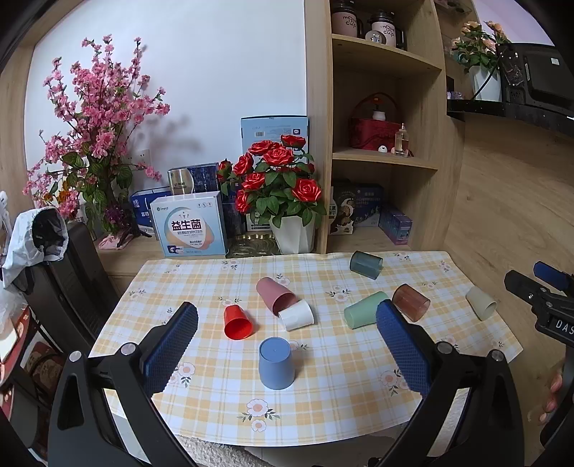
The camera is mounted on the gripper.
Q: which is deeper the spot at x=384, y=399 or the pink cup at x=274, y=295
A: The pink cup at x=274, y=295
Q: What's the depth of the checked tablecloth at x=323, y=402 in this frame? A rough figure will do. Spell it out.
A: Thirteen inches
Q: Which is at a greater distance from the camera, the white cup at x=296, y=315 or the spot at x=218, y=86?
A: The spot at x=218, y=86
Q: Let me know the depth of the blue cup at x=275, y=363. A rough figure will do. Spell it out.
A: Thirteen inches
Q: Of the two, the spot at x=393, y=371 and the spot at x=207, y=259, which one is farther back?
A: The spot at x=207, y=259
